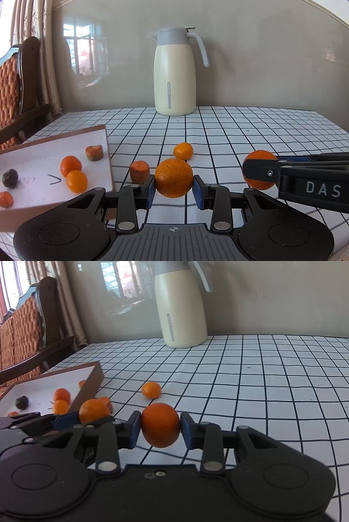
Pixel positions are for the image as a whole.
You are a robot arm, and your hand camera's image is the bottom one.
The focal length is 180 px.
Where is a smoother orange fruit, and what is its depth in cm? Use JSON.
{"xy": [160, 425], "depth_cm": 12.1}
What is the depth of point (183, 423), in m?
0.118
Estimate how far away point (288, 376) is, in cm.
27.4
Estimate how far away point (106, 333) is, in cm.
77.8
